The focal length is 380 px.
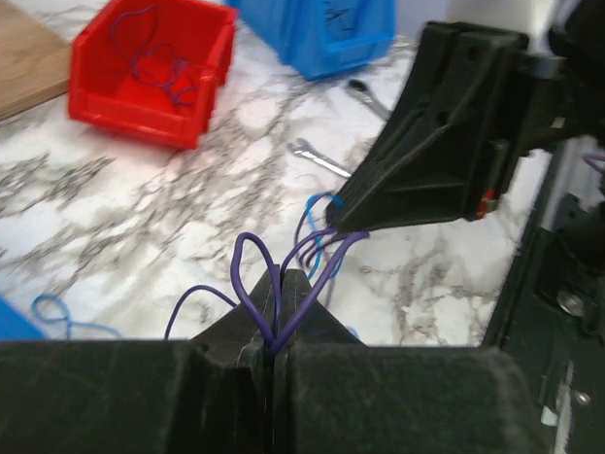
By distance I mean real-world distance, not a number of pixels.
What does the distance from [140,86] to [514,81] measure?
1.251 feet

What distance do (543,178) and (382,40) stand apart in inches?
11.60

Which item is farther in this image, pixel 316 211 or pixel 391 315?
pixel 316 211

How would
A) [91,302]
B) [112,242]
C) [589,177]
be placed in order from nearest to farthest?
[91,302]
[112,242]
[589,177]

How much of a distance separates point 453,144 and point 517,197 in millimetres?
334

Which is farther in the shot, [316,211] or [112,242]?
[316,211]

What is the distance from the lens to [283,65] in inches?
20.67

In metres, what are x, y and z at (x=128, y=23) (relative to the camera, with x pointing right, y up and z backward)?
(-0.186, 0.217, -0.405)

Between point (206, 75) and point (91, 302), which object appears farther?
point (206, 75)

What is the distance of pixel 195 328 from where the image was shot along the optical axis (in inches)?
11.36

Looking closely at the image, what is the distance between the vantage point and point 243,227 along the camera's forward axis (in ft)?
1.158

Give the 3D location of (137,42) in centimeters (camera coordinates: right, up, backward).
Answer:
(-18.9, 21.1, -43.3)

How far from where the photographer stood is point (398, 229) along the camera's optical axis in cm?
40.0

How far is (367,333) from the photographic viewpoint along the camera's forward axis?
1.054 ft

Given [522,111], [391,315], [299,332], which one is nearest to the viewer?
[299,332]

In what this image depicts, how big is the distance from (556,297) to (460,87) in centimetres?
31.1

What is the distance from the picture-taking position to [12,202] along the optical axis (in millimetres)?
310

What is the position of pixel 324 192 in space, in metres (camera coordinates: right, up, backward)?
(0.024, 0.036, -0.402)

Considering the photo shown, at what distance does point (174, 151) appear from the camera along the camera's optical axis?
386 mm

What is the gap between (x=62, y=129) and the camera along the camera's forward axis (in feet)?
1.204

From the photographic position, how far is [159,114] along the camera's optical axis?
348 millimetres

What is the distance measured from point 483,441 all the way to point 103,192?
0.366m

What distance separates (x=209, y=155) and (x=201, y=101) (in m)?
0.063
